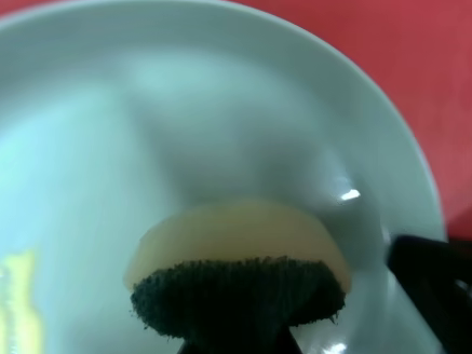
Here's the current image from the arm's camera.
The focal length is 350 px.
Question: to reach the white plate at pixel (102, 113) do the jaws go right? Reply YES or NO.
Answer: NO

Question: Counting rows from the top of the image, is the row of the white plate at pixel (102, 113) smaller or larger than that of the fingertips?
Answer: smaller

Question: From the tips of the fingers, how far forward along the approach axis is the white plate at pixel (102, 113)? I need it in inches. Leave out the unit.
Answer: 1

